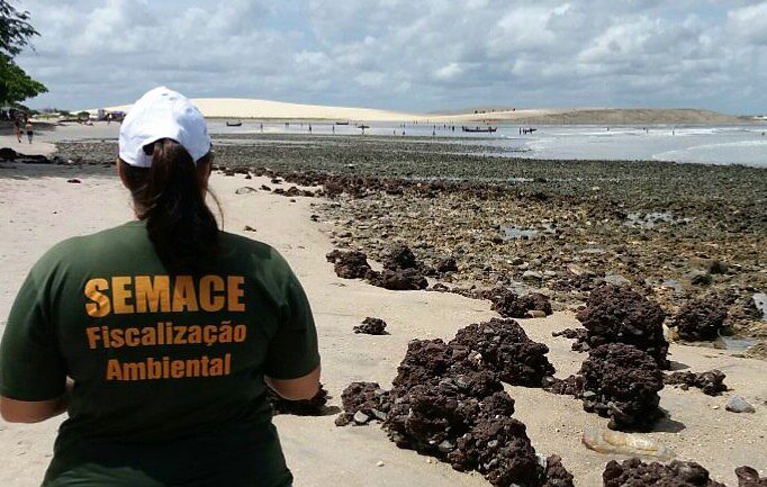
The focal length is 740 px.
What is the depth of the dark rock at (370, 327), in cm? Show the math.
Opposite edges: (352, 328), (386, 332)
Physical span ≈ 33.5 cm
Span in pixels = √((386 − 352)² + (332 − 328)²) = 34 px
Depth = focal length × physical span ÷ span in pixels = 740 × 33.5 ÷ 34 = 729.1 cm
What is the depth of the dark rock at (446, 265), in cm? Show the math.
Opposite edges: (435, 266), (457, 266)
Physical span ≈ 35.2 cm
Span in pixels = 457 − 435 = 22 px
Depth = focal length × physical span ÷ span in pixels = 740 × 35.2 ÷ 22 = 1184.0 cm
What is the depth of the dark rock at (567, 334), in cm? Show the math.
Opposite edges: (552, 332), (586, 337)
Physical span ≈ 35.5 cm
Span in pixels = √((586 − 552)² + (337 − 332)²) = 34 px
Depth = focal length × physical span ÷ span in pixels = 740 × 35.5 ÷ 34 = 772.6 cm
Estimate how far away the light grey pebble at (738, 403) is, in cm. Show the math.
Opposite edges: (725, 403), (755, 410)
Physical span ≈ 23.4 cm
Span in pixels = √((755 − 725)² + (410 − 403)²) = 31 px
Depth = focal length × physical span ÷ span in pixels = 740 × 23.4 ÷ 31 = 558.6 cm
